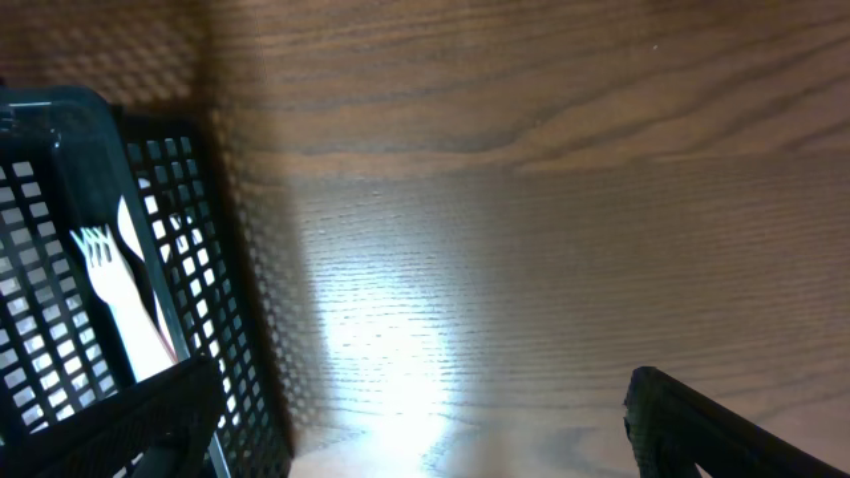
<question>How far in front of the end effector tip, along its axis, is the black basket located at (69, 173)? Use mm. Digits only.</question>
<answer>186</answer>
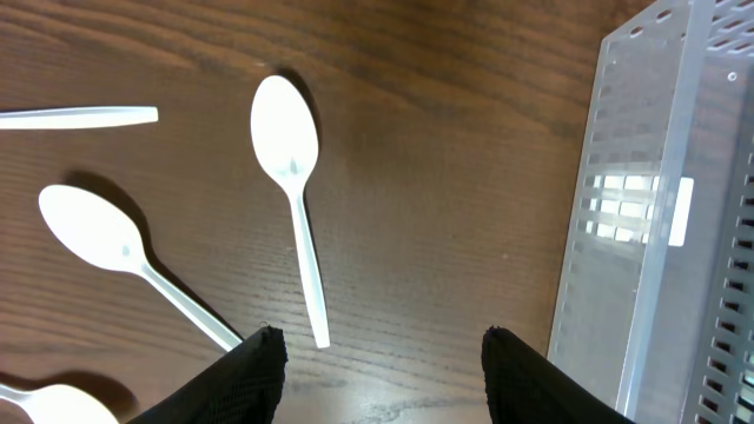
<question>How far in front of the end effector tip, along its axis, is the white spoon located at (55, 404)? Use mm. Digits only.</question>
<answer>90</answer>
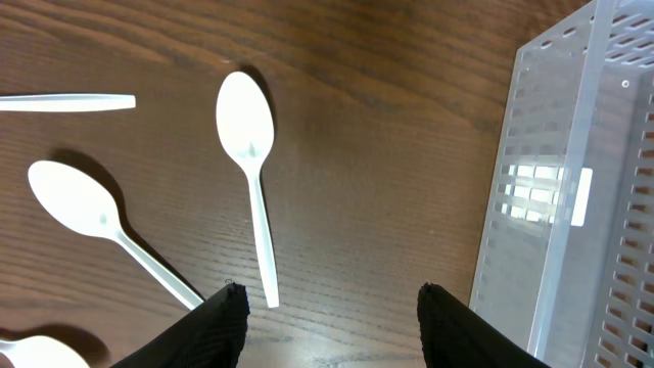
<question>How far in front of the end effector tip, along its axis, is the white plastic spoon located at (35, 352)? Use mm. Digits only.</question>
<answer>87</answer>
